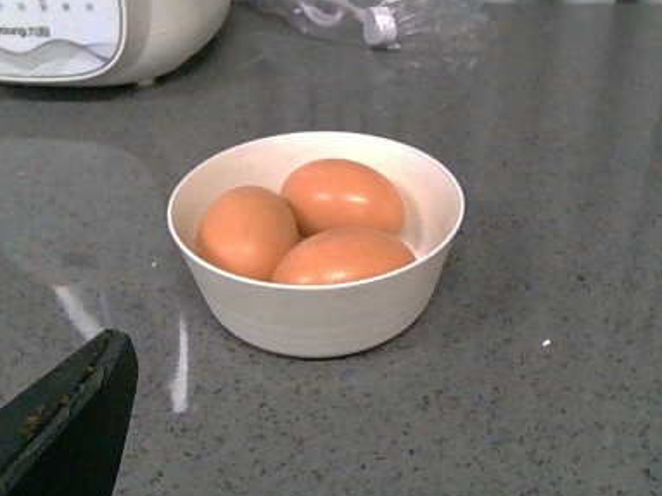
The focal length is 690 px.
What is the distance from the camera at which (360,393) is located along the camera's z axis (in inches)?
9.92

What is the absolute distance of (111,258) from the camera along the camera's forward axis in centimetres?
32.5

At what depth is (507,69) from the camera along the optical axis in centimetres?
51.5

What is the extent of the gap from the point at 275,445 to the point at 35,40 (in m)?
0.334

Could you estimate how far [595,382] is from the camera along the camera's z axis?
253 mm

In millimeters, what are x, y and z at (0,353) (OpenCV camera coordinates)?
(-129, 41, 274)

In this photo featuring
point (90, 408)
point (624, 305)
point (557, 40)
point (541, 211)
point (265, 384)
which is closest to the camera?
point (90, 408)

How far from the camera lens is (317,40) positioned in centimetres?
57.7

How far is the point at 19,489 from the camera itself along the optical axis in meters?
0.076

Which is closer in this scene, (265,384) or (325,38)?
(265,384)

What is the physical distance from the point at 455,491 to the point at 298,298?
0.256 feet

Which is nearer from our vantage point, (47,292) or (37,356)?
(37,356)

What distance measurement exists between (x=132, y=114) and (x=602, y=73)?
1.134 feet

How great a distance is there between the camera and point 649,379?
25.4cm

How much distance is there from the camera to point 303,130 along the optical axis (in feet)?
1.425

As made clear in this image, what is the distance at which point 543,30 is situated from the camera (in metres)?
0.590

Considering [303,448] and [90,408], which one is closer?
[90,408]

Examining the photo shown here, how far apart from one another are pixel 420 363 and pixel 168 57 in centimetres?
31.6

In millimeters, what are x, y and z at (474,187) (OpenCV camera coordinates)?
(78, -33, 370)

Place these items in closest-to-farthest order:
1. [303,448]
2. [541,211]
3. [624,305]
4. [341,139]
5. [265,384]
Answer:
[303,448] → [265,384] → [624,305] → [341,139] → [541,211]

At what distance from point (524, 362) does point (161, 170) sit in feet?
0.761

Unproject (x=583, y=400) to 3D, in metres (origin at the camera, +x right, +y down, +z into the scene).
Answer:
(0.090, 0.054, 0.246)

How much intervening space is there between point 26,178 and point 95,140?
0.174ft
